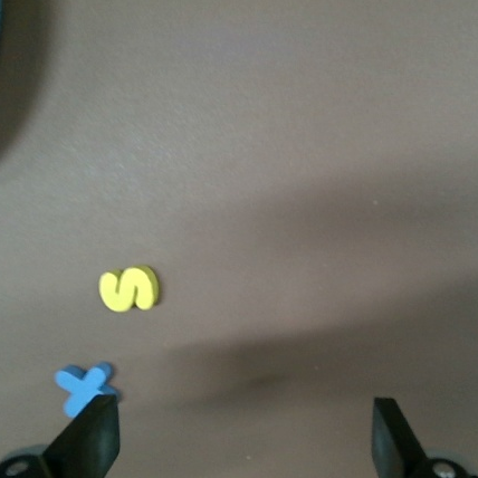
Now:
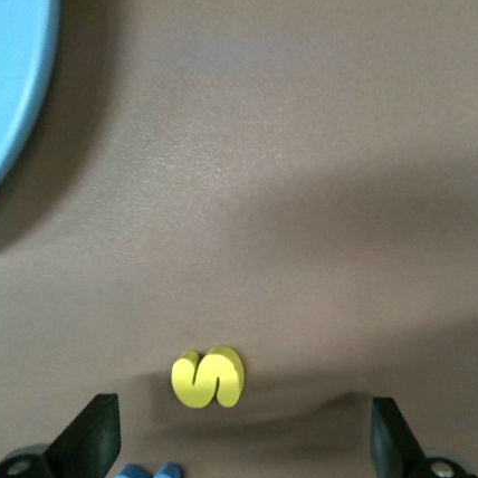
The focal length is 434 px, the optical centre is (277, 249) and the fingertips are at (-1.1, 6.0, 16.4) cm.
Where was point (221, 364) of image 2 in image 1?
[138, 276]
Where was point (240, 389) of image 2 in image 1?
[155, 295]
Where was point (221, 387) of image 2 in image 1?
[139, 294]
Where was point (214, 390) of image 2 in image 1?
[134, 296]
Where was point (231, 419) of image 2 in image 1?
[149, 322]
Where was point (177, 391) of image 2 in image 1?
[103, 298]
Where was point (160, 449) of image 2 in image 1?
[91, 347]
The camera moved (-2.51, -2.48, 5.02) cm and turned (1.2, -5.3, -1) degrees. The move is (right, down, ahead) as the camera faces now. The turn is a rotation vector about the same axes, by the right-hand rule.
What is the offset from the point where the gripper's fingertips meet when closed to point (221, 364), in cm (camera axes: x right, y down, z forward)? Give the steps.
In image 1: (138, 276)
Lens distortion: small
Without the rotation = (138, 276) rotated by (-1.2, 5.3, 1) degrees = (180, 282)
Parallax in y = 282 − 364 = -82 px
Pixels from centre = 282 − 249 = 33 px
Depth = (focal length × move down − pixels from centre × move ahead) ÷ parallax = (434 × (-2.48) − 33 × 5.02) ÷ (-82) = (-1076.32 − 165.66) ÷ (-82) = -1241.98 ÷ (-82) = 15.1 cm
Right of the camera = (x − centre x) × depth ÷ focal length = (221 − 277) × 15.1 ÷ 434 = -1.9 cm
Down from the camera = (y − centre y) × depth ÷ focal length = (364 − 249) × 15.1 ÷ 434 = 4.0 cm
Offset = (right, down, depth) − fingertips = (-1.9, 4.0, 15.1) − (-1.1, 6.0, 16.4) = (-0.8, -2.0, -1.3) cm
Would closing now pinch that exact spot? no
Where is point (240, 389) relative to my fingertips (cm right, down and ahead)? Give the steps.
In image 1: (155, 295)
Lens distortion: small
Without the rotation = (155, 295) rotated by (-1.2, 5.3, 1) degrees = (196, 301)
Parallax in y = 301 − 389 = -88 px
Pixels from centre = 301 − 249 = 52 px
Depth = (focal length × move down − pixels from centre × move ahead) ÷ parallax = (434 × (-2.48) − 52 × 5.02) ÷ (-88) = (-1076.32 − 261.04) ÷ (-88) = -1337.36 ÷ (-88) = 15.2 cm
Right of the camera = (x − centre x) × depth ÷ focal length = (240 − 277) × 15.2 ÷ 434 = -1.3 cm
Down from the camera = (y − centre y) × depth ÷ focal length = (389 − 249) × 15.2 ÷ 434 = 4.9 cm
Offset = (right, down, depth) − fingertips = (-1.3, 4.9, 15.2) − (-1.1, 6.0, 16.4) = (-0.2, -1.1, -1.2) cm
Would closing now pinch that exact spot? maybe
